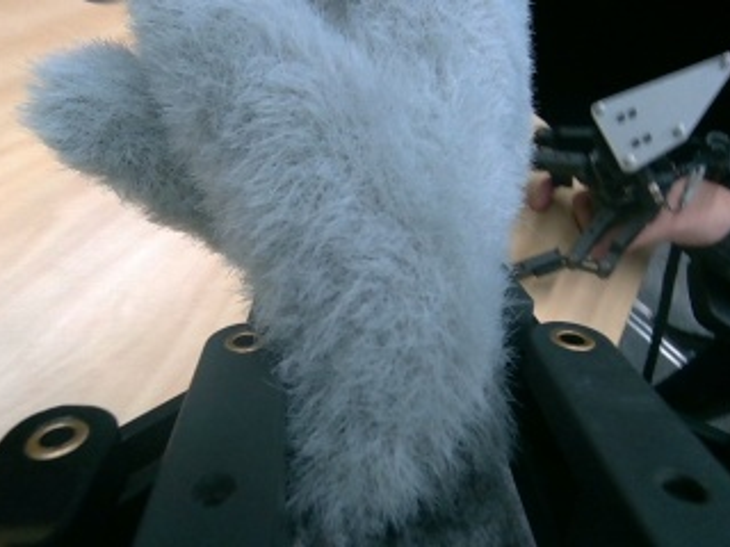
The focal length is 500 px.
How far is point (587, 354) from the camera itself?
0.08 meters

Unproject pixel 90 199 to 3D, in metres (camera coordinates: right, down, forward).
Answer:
(-0.171, -0.046, 0.300)

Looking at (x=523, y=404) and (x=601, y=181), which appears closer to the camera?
(x=523, y=404)

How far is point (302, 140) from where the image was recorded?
7.4 centimetres

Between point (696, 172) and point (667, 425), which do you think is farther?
point (696, 172)

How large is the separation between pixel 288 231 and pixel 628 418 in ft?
0.17

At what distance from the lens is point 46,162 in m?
0.30

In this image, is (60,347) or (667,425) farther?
(60,347)

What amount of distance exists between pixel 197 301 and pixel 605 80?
49.5 centimetres

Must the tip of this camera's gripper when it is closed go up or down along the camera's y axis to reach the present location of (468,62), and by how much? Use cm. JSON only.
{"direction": "up", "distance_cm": 3.6}

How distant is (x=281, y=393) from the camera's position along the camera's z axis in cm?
7.0

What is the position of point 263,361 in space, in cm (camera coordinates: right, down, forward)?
(-1.6, 1.4, 7.7)

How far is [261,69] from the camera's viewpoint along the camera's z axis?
7.4 centimetres

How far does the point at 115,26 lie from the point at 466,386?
0.42 metres

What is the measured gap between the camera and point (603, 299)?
42.0 cm

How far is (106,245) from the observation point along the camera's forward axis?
29.0 centimetres

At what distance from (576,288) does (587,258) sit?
5.8cm

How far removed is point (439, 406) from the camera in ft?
0.24

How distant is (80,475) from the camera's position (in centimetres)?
5.5

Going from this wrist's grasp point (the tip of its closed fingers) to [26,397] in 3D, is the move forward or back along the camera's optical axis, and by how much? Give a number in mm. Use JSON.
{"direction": "forward", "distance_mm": 129}

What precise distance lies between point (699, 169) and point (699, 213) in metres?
0.04

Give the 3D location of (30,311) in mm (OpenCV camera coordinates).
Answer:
(-180, 20, 259)

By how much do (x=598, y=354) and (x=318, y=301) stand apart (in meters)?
0.04

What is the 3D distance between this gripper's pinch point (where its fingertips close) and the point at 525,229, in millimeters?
333

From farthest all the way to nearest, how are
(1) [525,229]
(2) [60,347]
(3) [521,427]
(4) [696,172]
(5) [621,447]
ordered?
1. (1) [525,229]
2. (4) [696,172]
3. (2) [60,347]
4. (3) [521,427]
5. (5) [621,447]

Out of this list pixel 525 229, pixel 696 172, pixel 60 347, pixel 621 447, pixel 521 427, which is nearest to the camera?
pixel 621 447

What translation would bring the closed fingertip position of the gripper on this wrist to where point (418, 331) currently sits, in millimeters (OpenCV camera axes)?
(2, 6, -39)
